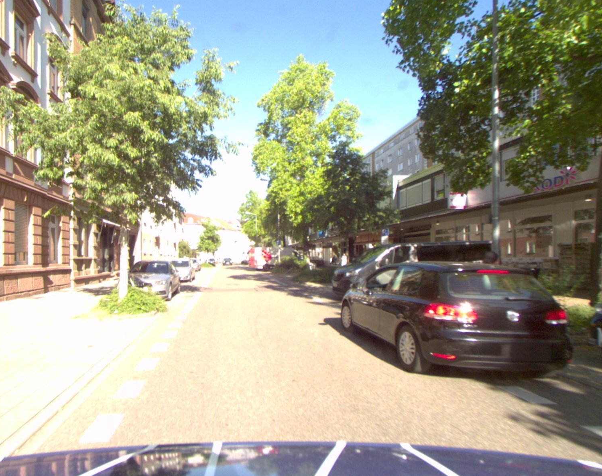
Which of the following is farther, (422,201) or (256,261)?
(256,261)

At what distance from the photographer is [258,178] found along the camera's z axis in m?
34.4

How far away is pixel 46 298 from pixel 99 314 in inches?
202

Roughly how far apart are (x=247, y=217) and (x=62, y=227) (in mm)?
56796

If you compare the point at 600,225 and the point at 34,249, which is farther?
the point at 34,249

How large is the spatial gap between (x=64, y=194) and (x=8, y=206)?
15.0 feet

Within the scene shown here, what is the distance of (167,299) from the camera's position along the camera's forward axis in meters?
11.7

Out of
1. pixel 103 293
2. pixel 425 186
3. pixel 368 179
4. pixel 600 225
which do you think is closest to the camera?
pixel 600 225

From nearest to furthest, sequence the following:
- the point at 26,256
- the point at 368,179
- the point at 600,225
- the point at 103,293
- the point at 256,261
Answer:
1. the point at 600,225
2. the point at 26,256
3. the point at 103,293
4. the point at 368,179
5. the point at 256,261

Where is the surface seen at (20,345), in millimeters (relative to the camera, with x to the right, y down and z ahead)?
(-5169, 1977, 5672)

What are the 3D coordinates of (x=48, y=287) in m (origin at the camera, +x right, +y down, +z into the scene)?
(-10.46, 2.03, 13.13)

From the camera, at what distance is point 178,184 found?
1050 centimetres

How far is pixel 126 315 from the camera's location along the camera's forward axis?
8771mm

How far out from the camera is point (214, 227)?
57076mm

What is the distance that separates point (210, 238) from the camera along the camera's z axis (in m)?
57.2

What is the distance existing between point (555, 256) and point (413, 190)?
1272 centimetres

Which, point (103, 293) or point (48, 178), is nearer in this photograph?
point (48, 178)

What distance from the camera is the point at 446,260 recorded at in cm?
1352

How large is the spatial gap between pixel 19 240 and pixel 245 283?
38.3ft

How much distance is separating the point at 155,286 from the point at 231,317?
251cm

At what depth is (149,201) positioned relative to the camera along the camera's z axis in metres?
10.1

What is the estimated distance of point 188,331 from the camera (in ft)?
25.4

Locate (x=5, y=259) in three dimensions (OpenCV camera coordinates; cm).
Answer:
(-981, 66, 1024)
